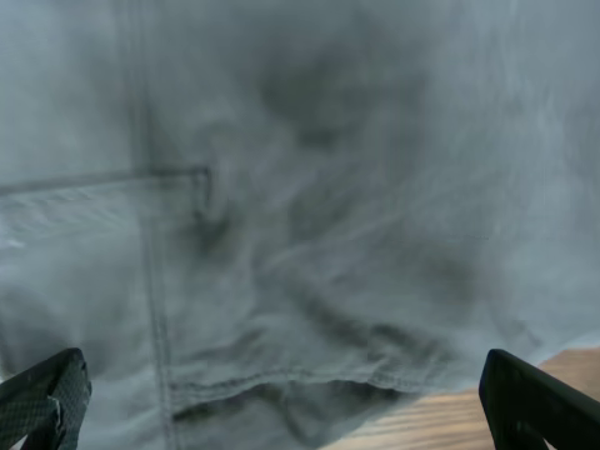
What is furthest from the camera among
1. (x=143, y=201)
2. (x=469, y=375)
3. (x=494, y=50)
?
(x=469, y=375)

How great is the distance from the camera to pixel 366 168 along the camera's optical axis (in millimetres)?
120

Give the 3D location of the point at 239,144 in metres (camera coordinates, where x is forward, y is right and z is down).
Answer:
(0.099, -0.015, -0.020)

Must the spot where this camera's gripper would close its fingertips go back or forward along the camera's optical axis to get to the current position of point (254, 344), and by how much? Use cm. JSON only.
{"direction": "forward", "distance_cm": 3.8}

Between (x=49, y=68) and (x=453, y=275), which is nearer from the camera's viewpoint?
(x=49, y=68)

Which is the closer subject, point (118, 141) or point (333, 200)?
point (118, 141)

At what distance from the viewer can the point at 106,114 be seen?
8.4cm

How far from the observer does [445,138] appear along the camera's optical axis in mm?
128

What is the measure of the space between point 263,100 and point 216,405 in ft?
0.345

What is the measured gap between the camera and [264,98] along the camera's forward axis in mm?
96

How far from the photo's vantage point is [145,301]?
11.0 centimetres

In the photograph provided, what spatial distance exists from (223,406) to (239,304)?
4.6 cm

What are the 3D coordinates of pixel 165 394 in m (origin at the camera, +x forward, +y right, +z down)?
(0.127, -0.043, 0.054)

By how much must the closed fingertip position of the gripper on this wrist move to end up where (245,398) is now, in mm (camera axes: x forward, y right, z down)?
(51, -16, 29)

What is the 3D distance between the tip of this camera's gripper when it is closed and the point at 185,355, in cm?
4.2

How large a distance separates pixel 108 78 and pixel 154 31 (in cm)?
1.3

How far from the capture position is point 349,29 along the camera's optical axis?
0.097 meters

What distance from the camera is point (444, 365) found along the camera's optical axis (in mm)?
198

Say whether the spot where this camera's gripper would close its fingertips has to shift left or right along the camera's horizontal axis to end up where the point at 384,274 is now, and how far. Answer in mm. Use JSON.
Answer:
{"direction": "right", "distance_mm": 34}

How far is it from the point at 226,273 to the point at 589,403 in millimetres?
86

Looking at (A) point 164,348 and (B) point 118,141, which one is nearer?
(B) point 118,141

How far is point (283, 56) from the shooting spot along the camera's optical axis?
9.3cm

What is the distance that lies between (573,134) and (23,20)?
17.7 cm

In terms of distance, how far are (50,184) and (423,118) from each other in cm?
9.9

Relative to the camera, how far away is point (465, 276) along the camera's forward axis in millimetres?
173

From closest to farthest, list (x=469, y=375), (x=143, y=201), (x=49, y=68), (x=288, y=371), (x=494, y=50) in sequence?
(x=49, y=68) < (x=143, y=201) < (x=494, y=50) < (x=288, y=371) < (x=469, y=375)

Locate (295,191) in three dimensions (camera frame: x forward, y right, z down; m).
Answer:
(0.112, -0.001, -0.009)
